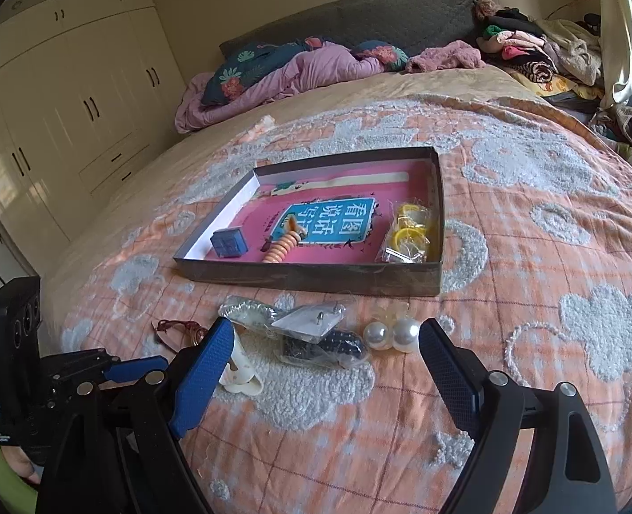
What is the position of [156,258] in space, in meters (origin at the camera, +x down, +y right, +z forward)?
(0.004, -0.269, 0.404)

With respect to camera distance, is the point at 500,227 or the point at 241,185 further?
the point at 241,185

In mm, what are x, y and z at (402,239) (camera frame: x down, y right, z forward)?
(-15, 73, 223)

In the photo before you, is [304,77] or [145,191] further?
[304,77]

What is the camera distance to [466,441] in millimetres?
125

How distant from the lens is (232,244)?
0.320 meters

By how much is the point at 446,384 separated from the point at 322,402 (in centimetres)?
12.7

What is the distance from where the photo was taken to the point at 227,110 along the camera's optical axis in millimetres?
1416

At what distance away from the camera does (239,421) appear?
7.37 inches

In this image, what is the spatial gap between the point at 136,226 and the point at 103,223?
425 mm

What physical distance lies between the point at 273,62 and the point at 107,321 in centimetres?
155.4

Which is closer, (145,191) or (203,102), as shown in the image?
(145,191)

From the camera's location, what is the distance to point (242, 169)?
0.563 m

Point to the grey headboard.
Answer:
[373,16]

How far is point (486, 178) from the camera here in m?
0.300

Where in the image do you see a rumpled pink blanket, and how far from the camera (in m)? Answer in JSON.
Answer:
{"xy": [310, 68], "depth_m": 1.243}

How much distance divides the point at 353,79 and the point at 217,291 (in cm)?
142.0

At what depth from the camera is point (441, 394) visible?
8.6 centimetres

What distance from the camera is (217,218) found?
0.383m
